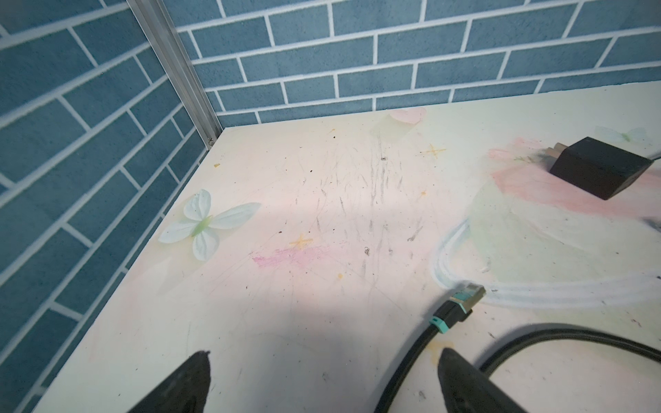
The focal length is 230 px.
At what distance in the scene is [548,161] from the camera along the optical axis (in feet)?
0.823

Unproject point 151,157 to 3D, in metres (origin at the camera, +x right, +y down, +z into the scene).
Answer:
(-0.257, -0.095, 0.349)

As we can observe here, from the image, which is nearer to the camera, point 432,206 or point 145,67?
point 432,206

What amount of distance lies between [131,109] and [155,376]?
0.330 metres

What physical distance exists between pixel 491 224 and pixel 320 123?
279mm

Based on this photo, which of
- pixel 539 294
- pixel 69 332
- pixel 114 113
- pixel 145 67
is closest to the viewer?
pixel 539 294

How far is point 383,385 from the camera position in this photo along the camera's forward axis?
0.150m

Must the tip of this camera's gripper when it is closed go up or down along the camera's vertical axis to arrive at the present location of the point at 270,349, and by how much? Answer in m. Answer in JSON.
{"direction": "down", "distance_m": 0.037}

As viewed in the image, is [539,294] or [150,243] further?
[150,243]

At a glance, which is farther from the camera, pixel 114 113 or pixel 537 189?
pixel 114 113

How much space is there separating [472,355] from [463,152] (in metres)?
0.218

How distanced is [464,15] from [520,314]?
1.180 ft

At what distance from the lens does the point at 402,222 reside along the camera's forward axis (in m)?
0.228

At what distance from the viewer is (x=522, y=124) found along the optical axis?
0.299 metres

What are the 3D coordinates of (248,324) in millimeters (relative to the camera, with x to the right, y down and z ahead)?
(-60, 75, 189)

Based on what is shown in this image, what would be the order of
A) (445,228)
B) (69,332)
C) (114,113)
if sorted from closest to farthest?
(445,228), (69,332), (114,113)

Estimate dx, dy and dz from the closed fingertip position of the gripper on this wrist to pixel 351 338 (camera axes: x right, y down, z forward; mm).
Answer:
(23, 28, 77)

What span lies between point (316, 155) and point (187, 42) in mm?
281

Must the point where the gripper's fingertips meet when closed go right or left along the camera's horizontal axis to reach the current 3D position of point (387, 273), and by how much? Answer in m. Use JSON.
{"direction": "right", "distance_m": 0.057}

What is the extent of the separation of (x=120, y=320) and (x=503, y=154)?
42.8 cm

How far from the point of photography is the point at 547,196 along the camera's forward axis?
22.2 centimetres

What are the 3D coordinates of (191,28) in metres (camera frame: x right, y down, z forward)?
(-0.201, -0.283, 0.356)

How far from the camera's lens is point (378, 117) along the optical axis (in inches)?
14.29

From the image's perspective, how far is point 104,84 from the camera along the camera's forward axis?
0.963ft

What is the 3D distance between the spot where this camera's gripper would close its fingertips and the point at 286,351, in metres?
0.089

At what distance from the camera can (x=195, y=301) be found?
0.689 feet

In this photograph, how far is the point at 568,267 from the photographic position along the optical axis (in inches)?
7.04
